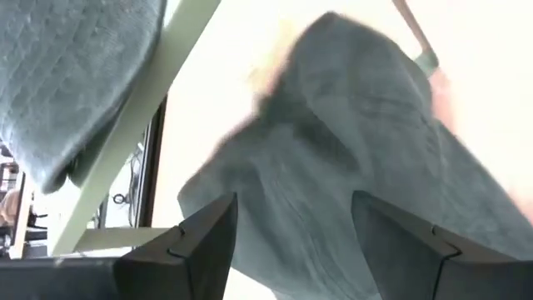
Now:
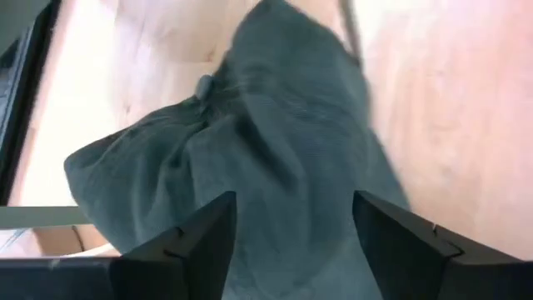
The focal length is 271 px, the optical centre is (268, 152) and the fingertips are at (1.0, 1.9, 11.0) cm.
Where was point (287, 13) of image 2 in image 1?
[347, 26]
